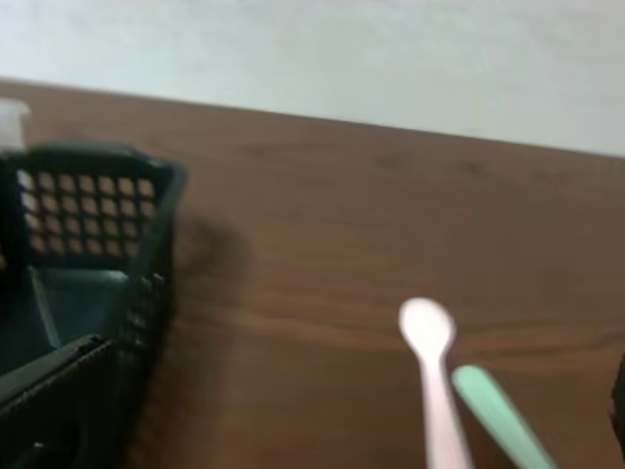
Does the TCP fall short of the spoon at (427, 324) after 10 centimetres along its heading? True or false?
True
Left or right of the gripper: the spoon at (427, 324)? Reply in plain English.
Measured against the claw, the spoon at (427, 324) lies right.
How far does the TCP still need to travel forward to reach the level of the black basket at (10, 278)? Reply in plain English.
The remaining forward travel before the fingers are even with the black basket is 20.9 centimetres.
